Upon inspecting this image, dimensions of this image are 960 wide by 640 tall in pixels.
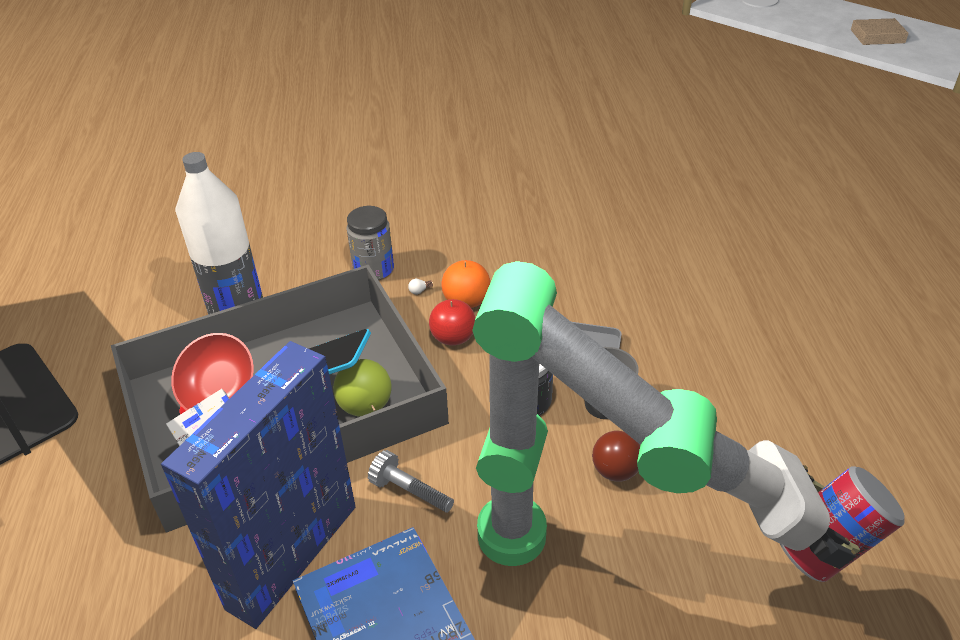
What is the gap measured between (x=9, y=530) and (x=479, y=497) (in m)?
0.61

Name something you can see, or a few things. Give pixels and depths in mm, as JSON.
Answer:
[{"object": "bowl", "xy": [210, 368], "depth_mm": 1244}, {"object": "bulb", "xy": [419, 285], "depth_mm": 1434}]

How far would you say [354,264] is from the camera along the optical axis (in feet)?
4.80

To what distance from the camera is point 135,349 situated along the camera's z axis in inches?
50.60

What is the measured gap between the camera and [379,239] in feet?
4.66

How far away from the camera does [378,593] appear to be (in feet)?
3.38

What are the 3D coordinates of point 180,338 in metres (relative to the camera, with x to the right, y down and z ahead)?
(-0.450, 0.028, 1.309)

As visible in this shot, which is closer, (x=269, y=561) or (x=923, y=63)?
(x=269, y=561)

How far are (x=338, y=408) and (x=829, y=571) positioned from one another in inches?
27.00

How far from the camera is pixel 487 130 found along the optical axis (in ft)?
5.99

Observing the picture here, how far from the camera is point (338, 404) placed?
1230 millimetres

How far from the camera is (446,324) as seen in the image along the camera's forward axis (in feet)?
4.31

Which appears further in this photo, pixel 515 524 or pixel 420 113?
pixel 420 113

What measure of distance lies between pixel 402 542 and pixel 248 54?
1.45 meters

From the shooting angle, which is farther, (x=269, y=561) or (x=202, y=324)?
(x=202, y=324)

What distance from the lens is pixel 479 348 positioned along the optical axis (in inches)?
53.33

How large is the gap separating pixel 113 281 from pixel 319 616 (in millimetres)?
769

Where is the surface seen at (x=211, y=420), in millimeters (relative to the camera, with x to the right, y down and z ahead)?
(-273, 102, 885)
